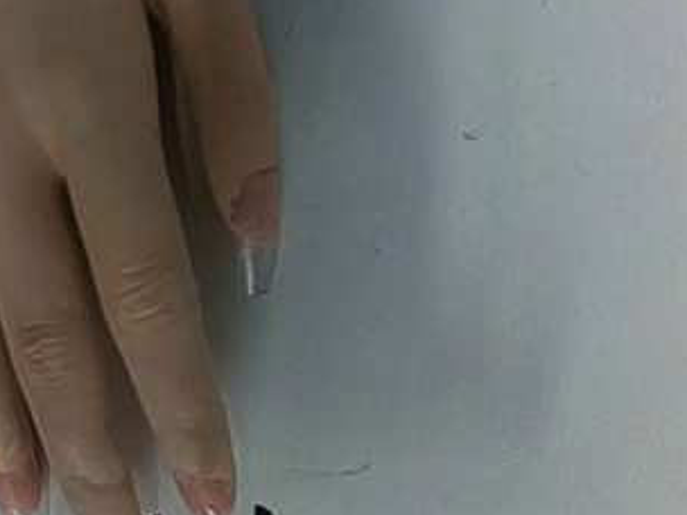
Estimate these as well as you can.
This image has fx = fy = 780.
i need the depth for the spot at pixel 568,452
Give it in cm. 16.3 cm.
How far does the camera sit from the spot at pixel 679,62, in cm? 16.5 cm.
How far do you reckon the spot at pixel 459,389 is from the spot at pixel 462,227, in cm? 3.4 cm.
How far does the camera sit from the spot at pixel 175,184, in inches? 6.1 in.
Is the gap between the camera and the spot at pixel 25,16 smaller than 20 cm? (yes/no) Yes.
